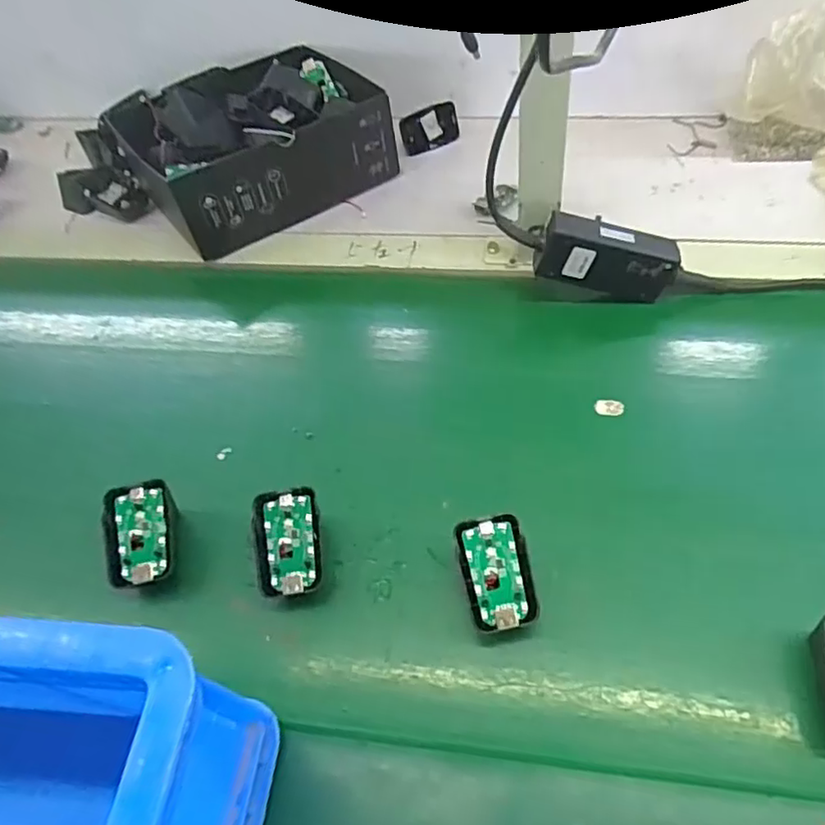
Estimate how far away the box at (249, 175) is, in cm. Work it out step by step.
Edges: (147, 194), (385, 90)
Actual span ≈ 27.7 cm
Apparent span = √((385 - 147)² + (194 - 90)²) = 260 px
Focal length ≈ 630 px
Depth = focal length × actual span / apparent span = 630 × 27.7 / 260 = 67.1 cm
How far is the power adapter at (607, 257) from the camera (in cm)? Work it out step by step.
Edges: (542, 240), (676, 278)
Actual span ≈ 11.8 cm
Apparent span = √((676 - 542)² + (278 - 240)²) = 139 px
Depth = focal length × actual span / apparent span = 630 × 11.8 / 139 = 53.5 cm
